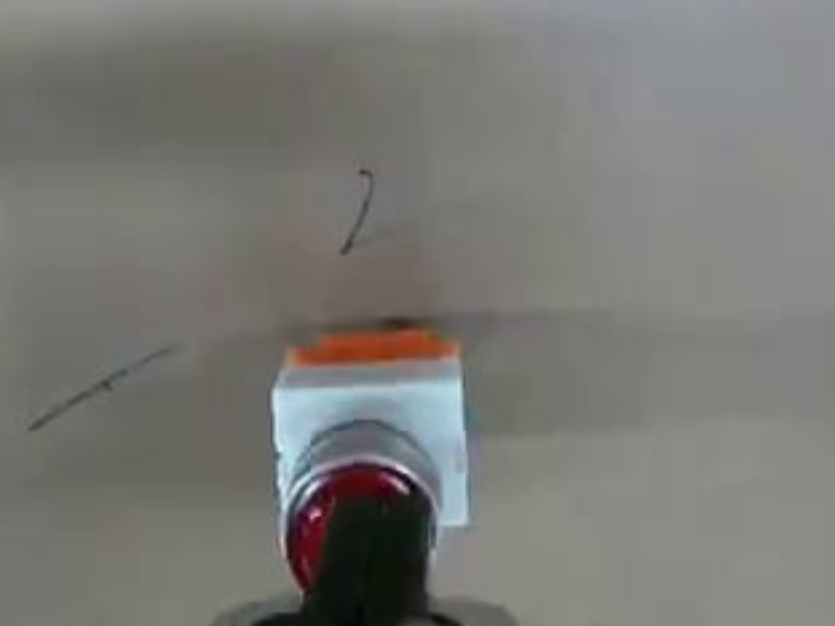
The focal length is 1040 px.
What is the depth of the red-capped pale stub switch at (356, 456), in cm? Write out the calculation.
Actual size ≈ 3.6 cm
Edge pixels: (279, 463), (465, 448)
Size in pixels = √((465 − 279)² + (463 − 448)²) = 187 px
Distance from the camera = focal length × actual size ÷ size in pixels = 1040 × 3.6 ÷ 187 = 20.0 cm
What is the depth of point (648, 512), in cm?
25.2
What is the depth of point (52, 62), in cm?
23.1
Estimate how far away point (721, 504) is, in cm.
25.2
